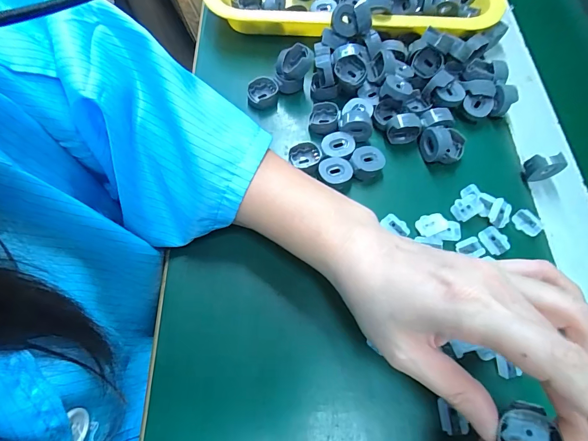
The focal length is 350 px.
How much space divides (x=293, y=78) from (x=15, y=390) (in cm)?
29.3

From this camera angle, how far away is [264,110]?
0.331m

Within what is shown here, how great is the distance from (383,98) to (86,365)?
0.963ft

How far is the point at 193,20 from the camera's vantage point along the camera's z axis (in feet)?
1.411

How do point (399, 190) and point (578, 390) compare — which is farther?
point (399, 190)

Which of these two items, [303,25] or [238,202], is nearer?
[238,202]

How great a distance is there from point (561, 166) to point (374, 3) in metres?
0.216

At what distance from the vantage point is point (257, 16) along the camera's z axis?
1.099 feet

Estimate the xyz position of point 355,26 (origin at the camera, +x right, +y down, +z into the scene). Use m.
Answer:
(0.056, -0.175, 0.316)

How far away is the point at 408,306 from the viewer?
16.5 cm

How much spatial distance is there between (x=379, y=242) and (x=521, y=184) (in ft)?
0.608

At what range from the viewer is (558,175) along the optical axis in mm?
301

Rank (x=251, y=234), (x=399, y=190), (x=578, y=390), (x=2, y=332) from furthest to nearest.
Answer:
1. (x=399, y=190)
2. (x=251, y=234)
3. (x=2, y=332)
4. (x=578, y=390)

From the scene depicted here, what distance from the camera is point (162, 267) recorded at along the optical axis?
0.861 ft

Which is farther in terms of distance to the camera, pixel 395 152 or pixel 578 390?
pixel 395 152

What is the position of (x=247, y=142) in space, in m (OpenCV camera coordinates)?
(-0.031, -0.052, 0.233)

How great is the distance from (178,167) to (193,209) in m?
0.029

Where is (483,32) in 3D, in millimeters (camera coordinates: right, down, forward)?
(185, -183, 343)

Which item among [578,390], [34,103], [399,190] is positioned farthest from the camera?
[399,190]

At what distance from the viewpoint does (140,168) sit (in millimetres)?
242

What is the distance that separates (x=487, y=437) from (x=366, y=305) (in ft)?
0.268

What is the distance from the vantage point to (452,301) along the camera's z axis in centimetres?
15.3

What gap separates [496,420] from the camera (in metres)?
0.164
